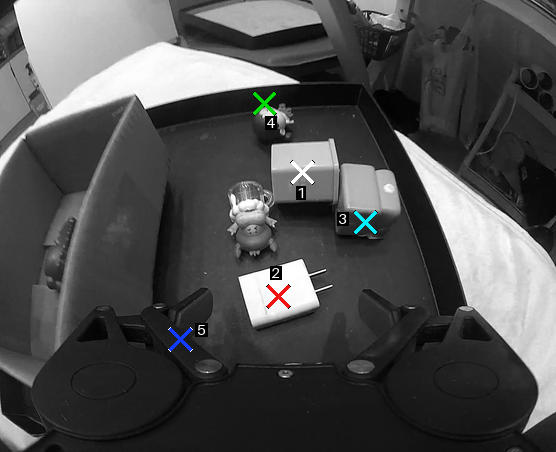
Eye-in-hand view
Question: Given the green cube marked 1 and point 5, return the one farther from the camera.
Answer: The green cube marked 1

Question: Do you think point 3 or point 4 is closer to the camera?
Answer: Point 3

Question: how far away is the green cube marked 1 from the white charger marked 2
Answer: Roughly 84 millimeters

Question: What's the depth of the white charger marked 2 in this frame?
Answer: Roughly 155 millimeters

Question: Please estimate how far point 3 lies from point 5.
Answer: Roughly 144 millimeters

